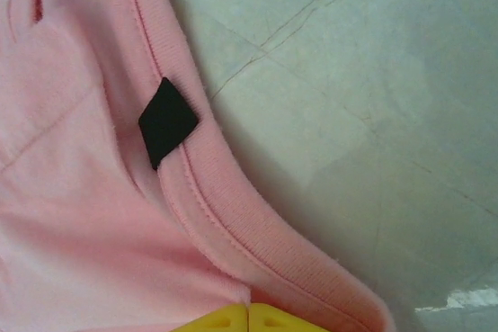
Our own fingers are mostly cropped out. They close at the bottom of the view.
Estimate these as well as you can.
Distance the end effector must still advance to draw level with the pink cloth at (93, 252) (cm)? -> 3.5 cm
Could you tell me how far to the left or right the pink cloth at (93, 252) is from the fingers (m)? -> left by 0.055 m
